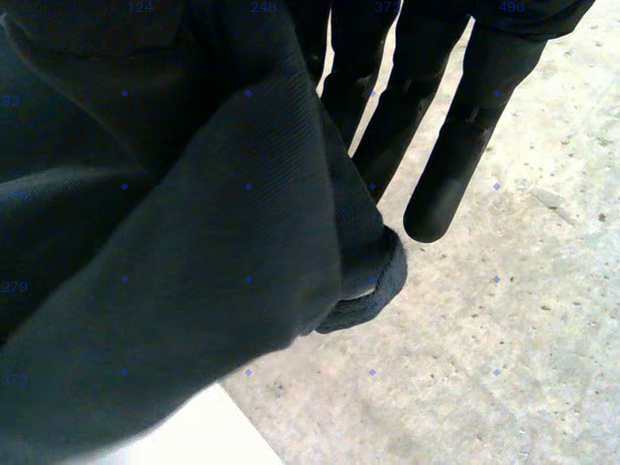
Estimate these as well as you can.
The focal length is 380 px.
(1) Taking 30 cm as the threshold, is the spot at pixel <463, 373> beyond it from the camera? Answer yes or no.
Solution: yes
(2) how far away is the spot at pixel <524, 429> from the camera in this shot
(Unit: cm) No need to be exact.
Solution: 52 cm
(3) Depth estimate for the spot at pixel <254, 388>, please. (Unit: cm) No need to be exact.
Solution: 62 cm
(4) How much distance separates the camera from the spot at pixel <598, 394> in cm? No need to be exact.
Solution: 51 cm
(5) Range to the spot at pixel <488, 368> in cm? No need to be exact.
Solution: 55 cm
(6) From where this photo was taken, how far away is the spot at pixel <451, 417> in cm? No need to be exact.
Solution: 55 cm
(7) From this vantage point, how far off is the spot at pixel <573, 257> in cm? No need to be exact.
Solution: 54 cm
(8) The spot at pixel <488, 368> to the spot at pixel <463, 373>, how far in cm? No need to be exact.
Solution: 3 cm
